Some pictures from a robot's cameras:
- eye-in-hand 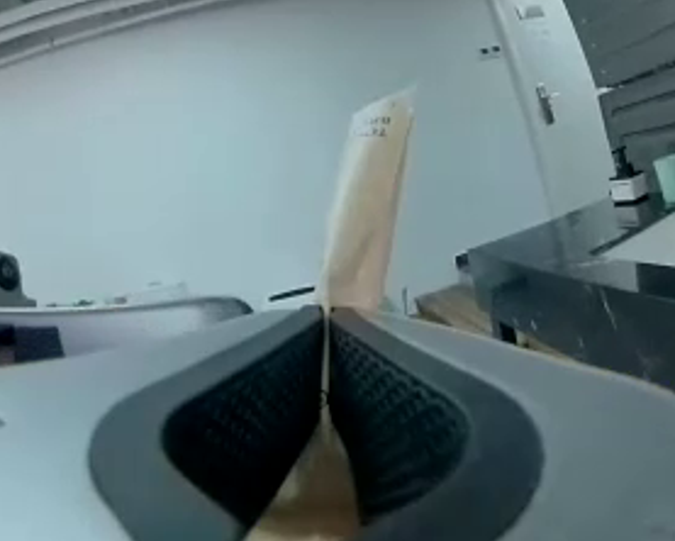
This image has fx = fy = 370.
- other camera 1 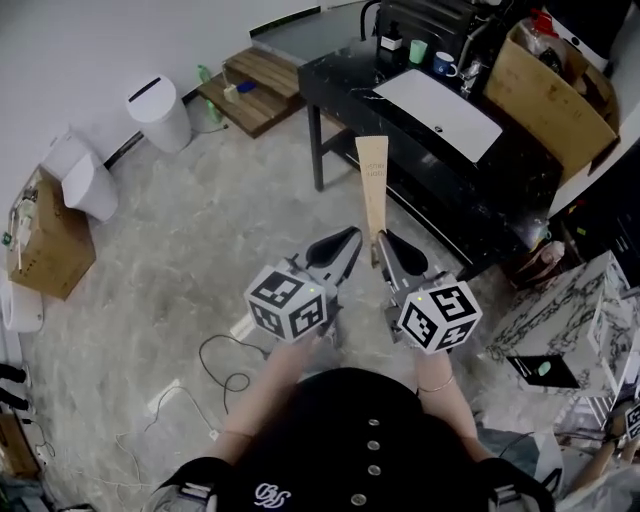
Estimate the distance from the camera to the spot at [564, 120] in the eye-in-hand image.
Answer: About 2.49 m
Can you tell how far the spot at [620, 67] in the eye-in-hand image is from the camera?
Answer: About 0.87 m
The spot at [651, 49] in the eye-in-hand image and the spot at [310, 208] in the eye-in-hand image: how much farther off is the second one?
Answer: About 1.62 m
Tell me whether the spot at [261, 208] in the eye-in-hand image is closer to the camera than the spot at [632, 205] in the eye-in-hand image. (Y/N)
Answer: N
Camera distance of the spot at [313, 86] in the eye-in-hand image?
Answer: About 2.21 m
